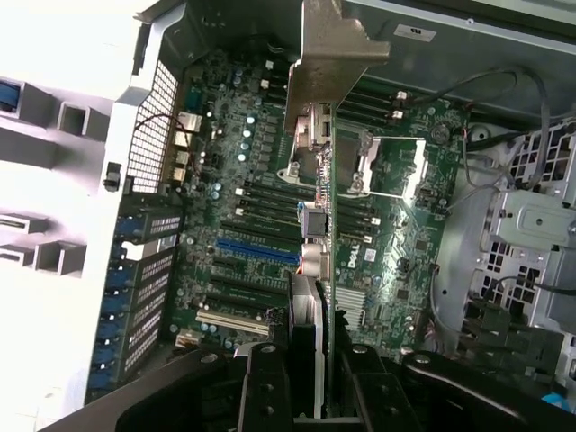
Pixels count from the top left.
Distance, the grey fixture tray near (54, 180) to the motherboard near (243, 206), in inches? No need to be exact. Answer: about 9 inches
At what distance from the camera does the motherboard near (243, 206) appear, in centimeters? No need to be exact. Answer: about 38 centimeters
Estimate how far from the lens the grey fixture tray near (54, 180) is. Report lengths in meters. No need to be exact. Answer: about 0.40 meters
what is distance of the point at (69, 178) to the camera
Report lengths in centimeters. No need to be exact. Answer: about 40 centimeters
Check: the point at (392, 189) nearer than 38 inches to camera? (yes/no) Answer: yes
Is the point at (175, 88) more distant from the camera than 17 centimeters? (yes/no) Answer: yes
